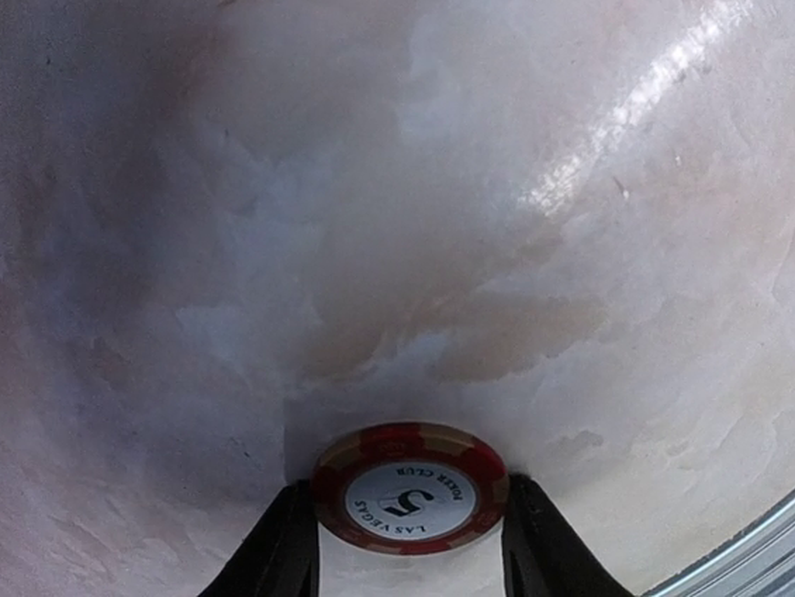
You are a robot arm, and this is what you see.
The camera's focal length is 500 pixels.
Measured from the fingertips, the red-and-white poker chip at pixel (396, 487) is 10 mm away.
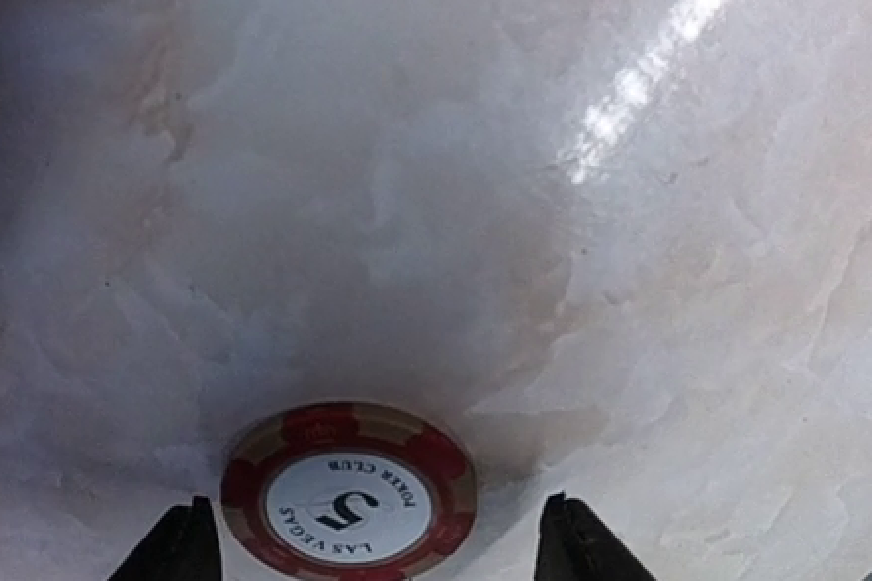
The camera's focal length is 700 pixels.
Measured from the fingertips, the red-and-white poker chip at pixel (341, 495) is 9 mm away.
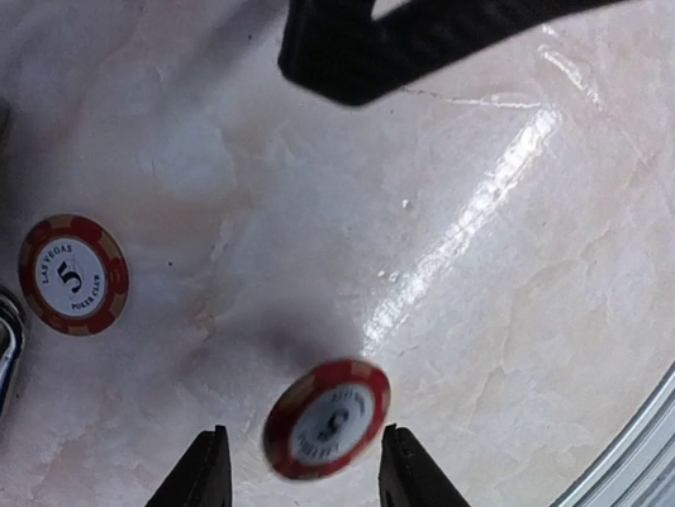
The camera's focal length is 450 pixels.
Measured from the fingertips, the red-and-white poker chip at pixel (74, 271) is 88 mm away.
